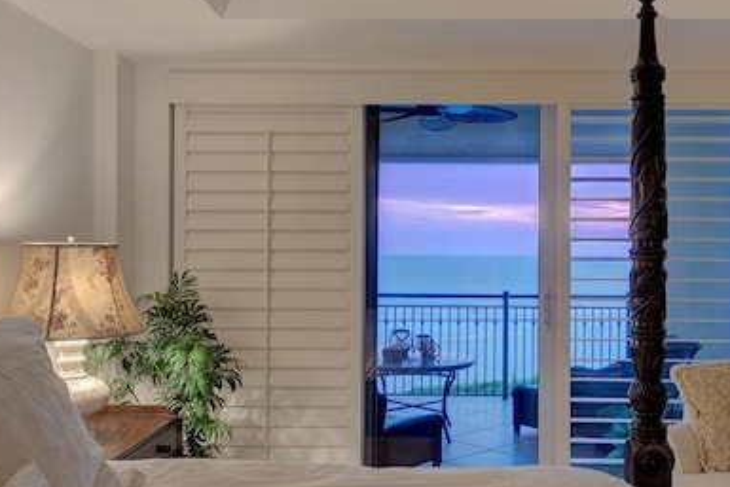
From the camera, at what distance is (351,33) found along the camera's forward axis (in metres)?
2.71

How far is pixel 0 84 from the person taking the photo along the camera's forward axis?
2.43m

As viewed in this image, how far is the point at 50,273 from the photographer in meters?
2.31

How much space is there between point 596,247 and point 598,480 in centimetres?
174

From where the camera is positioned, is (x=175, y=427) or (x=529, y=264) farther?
(x=529, y=264)

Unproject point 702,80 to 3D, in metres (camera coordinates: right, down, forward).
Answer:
(1.68, -0.81, 2.98)

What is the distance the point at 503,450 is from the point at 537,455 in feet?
0.61

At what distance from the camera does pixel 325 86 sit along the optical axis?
3205 millimetres

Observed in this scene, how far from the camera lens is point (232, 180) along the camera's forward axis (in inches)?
130

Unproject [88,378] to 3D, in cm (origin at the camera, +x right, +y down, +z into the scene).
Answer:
(-103, 51, 248)

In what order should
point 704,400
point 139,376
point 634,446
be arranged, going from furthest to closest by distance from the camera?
point 139,376 > point 704,400 > point 634,446

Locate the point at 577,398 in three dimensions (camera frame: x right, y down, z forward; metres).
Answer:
(1.08, 0.79, 3.09)

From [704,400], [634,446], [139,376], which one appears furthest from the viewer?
[139,376]

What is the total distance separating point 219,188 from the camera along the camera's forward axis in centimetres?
331

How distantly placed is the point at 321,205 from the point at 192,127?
0.78 metres

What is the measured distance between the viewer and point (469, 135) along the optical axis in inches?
129

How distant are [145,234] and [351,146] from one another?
1140 millimetres

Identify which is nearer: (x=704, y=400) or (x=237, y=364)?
(x=704, y=400)

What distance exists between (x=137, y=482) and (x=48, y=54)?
1933mm

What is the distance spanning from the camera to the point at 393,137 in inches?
131

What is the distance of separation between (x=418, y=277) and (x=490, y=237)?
0.44 m

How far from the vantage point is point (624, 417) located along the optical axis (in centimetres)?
306

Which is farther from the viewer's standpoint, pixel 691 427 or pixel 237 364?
pixel 237 364
